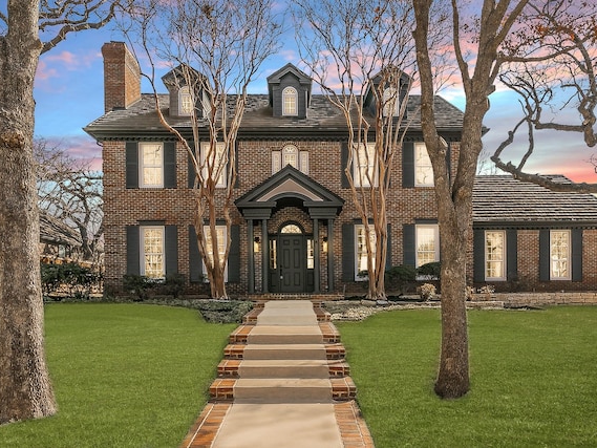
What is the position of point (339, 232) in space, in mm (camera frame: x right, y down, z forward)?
(1504, 307, 21503)

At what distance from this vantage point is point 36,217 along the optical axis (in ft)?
23.7

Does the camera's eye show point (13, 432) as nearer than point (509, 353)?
Yes

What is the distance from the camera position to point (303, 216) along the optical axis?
21454 mm

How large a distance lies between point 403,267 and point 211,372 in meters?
12.5

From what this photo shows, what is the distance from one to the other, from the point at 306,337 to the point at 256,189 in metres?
9.90

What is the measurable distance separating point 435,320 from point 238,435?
8.84 meters

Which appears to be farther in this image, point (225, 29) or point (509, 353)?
point (225, 29)

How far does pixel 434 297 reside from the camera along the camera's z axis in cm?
1957

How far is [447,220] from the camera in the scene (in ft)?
26.0

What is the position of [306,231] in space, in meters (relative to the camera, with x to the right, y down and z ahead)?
(0.31, 0.27, 21.42)

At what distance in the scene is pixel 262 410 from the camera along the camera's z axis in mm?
7786

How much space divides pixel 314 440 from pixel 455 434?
62.4 inches

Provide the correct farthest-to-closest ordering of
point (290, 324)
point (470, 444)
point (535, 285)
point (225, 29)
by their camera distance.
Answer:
point (535, 285) → point (225, 29) → point (290, 324) → point (470, 444)

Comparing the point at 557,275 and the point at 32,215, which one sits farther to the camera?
the point at 557,275

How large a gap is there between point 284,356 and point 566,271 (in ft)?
52.3

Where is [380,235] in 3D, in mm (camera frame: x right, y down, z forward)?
(2685, 377, 19179)

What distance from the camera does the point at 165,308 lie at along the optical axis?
16981mm

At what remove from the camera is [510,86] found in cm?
1335

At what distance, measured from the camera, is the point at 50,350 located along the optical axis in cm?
1085

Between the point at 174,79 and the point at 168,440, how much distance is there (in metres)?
17.9

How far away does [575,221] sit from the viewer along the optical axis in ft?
71.8

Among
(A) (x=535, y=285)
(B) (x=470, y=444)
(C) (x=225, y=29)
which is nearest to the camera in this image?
(B) (x=470, y=444)
